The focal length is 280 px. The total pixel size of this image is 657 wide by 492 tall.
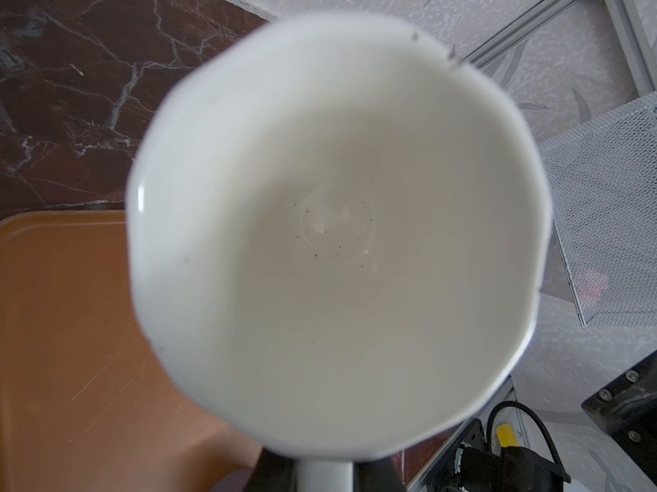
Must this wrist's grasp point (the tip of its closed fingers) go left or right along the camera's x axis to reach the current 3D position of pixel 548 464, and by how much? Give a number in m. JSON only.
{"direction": "right", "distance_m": 0.320}

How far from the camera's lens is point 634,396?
17.1 cm

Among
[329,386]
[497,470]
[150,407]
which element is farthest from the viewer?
[497,470]

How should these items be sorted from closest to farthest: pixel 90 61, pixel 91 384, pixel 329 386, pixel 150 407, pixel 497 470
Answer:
pixel 329 386
pixel 91 384
pixel 150 407
pixel 90 61
pixel 497 470

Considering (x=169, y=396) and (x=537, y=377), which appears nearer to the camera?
(x=169, y=396)

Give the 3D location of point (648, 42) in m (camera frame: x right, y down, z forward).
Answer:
(0.579, -0.344, 0.501)

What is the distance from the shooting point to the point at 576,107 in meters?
0.584

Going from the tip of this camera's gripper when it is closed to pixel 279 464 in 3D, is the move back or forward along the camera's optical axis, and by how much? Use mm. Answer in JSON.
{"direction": "back", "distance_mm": 33}

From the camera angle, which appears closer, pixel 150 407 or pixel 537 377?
pixel 150 407

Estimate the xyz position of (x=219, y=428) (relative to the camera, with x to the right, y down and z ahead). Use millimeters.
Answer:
(-110, 171, 276)

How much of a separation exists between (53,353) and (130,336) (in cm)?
5.0

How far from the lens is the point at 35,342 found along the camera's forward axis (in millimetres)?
210

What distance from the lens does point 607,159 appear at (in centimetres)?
51.9

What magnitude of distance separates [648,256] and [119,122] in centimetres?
82.6

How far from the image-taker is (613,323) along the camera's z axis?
0.517m

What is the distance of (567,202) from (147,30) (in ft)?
2.467

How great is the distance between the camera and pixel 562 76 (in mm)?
592

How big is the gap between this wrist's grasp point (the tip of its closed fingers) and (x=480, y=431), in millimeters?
642

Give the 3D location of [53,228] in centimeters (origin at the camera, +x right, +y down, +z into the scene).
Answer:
(-23.0, -1.3, 22.9)

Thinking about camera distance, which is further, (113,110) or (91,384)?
(113,110)

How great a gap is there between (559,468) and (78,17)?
786mm

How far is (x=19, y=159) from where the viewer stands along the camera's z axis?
22.7 centimetres

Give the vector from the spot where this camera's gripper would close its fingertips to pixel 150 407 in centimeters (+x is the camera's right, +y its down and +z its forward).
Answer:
(-15.7, 8.4, 15.1)

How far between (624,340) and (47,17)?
996 millimetres

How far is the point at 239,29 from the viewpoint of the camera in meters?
0.398

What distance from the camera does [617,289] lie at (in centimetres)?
51.7

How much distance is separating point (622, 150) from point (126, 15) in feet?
2.589
